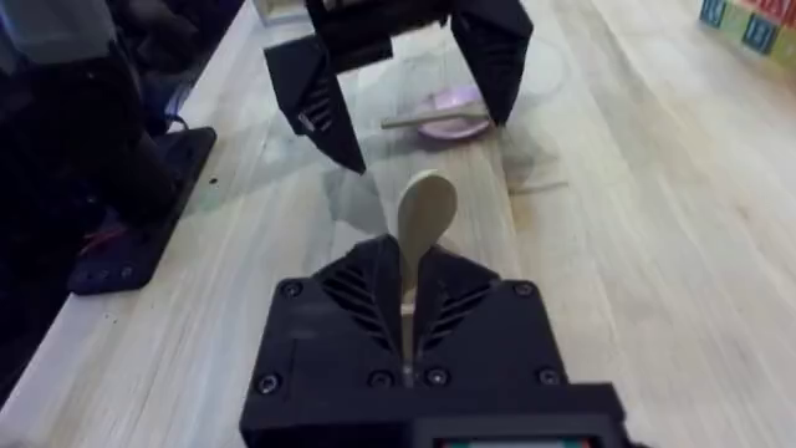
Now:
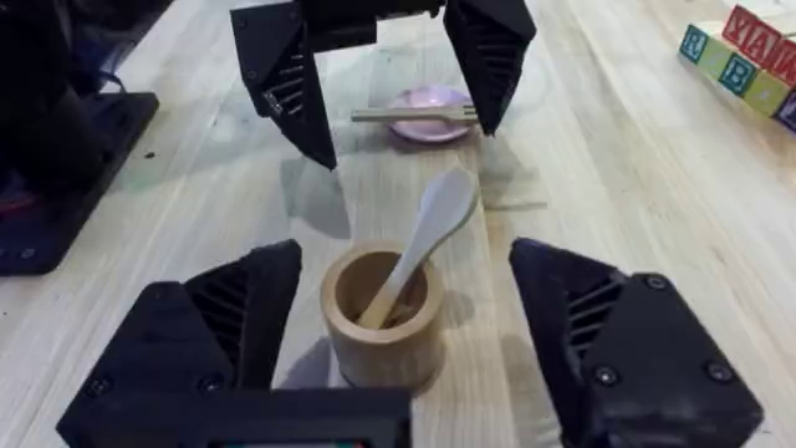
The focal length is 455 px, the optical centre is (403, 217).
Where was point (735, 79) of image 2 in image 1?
[758, 38]
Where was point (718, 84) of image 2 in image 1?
[741, 46]
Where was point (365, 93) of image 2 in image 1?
[393, 102]
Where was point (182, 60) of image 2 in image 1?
[232, 95]
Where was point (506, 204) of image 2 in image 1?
[529, 187]
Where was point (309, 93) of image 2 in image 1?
[335, 111]
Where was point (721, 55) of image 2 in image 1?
[741, 17]
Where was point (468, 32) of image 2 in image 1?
[472, 37]
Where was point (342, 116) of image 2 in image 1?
[374, 126]
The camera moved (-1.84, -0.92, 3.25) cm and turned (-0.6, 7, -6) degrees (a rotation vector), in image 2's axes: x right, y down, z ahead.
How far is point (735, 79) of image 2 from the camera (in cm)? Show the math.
In image 1: (758, 38)
Lens distortion: small
Corrected for the turn = (758, 38) rotated by (0.6, -7, 6) degrees = (692, 80)
Shift in x = 692 - 735 = -43 px
Pixels from centre = 692 - 403 = 289 px
Depth = (focal length * move right - pixels from centre * move ahead) / shift = (455 * (-1.84) - 289 * 3.25) / (-43) = (-837.2 - 939.25) / (-43) = -1776.45 / (-43) = 41.3 cm
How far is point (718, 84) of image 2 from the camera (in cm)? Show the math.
In image 1: (741, 46)
Lens distortion: small
Corrected for the turn = (741, 46) rotated by (0.6, -7, 6) degrees = (677, 85)
Shift in x = 677 - 718 = -41 px
Pixels from centre = 677 - 403 = 274 px
Depth = (focal length * move right - pixels from centre * move ahead) / shift = (455 * (-1.84) - 274 * 3.25) / (-41) = (-837.2 - 890.5) / (-41) = -1727.7 / (-41) = 42.1 cm
